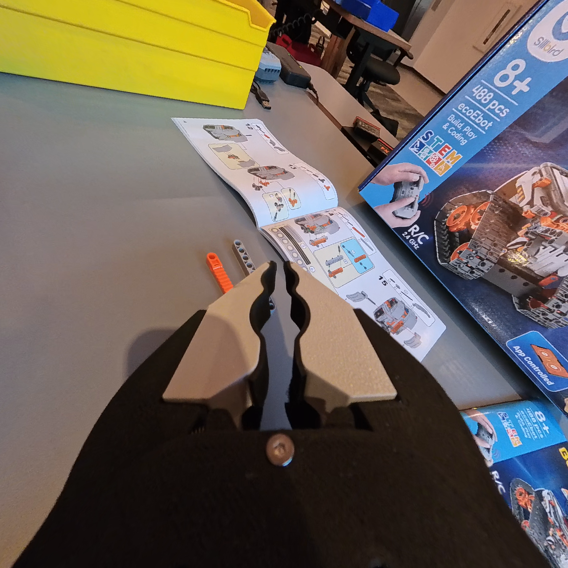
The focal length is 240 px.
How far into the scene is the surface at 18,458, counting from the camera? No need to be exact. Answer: 11 centimetres
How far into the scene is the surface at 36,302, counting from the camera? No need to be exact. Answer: 14 centimetres
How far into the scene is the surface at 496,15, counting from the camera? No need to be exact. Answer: 469 centimetres
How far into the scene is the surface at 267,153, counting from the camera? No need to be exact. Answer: 31 centimetres
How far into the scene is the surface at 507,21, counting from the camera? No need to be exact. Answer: 461 centimetres
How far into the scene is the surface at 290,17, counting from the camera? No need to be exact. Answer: 224 centimetres
